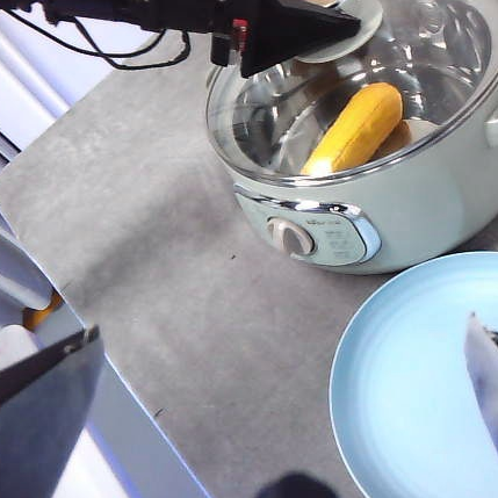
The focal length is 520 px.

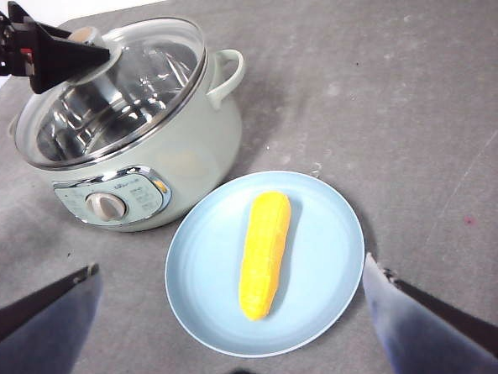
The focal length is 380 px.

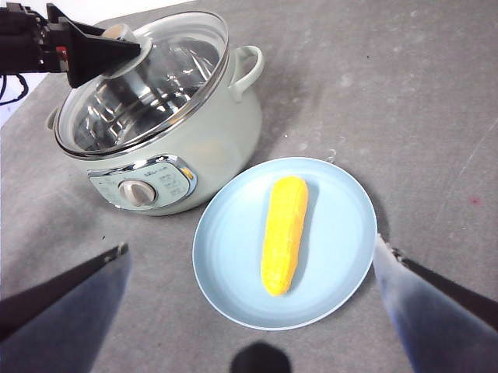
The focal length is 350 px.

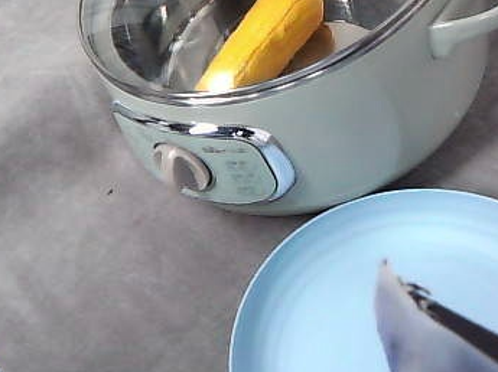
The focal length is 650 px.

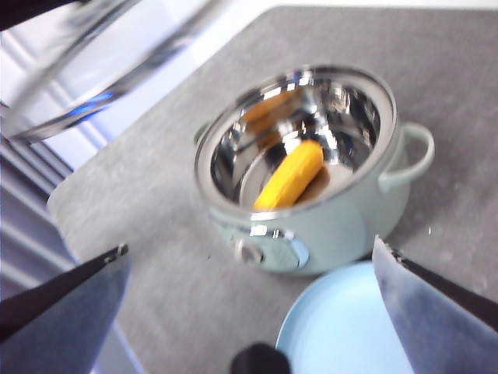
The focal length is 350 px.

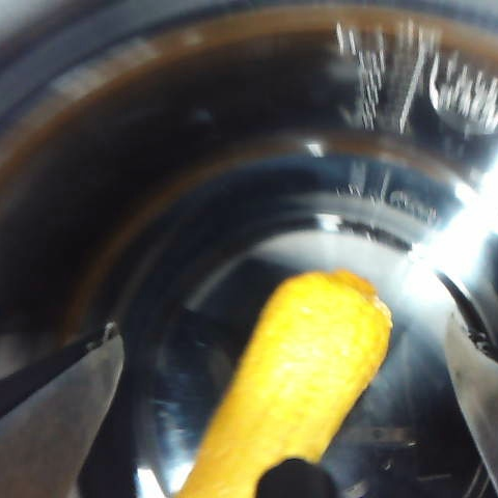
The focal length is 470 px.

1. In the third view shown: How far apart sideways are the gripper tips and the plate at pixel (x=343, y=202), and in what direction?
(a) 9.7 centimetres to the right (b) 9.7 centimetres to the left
(a)
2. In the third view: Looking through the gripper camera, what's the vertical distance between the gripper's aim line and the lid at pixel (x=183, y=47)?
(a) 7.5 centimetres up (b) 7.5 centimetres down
(a)
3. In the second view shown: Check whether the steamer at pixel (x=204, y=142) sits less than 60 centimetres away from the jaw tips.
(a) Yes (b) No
(a)
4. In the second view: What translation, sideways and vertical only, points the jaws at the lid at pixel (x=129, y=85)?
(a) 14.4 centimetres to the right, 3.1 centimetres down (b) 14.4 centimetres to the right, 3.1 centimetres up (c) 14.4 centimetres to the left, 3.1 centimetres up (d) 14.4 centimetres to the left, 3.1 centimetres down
(c)
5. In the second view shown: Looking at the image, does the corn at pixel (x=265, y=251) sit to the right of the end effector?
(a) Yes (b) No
(a)
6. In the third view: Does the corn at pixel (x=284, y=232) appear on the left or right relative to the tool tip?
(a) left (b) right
(b)
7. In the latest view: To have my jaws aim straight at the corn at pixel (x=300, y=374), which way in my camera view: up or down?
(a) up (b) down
(b)
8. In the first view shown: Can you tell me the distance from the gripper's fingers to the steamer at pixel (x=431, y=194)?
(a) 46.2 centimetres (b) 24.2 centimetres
(b)
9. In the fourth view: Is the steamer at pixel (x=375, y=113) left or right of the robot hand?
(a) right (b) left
(a)
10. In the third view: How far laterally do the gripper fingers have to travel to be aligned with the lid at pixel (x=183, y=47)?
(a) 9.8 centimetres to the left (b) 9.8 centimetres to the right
(a)
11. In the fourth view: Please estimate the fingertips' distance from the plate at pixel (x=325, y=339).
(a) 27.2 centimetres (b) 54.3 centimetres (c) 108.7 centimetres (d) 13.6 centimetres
(a)
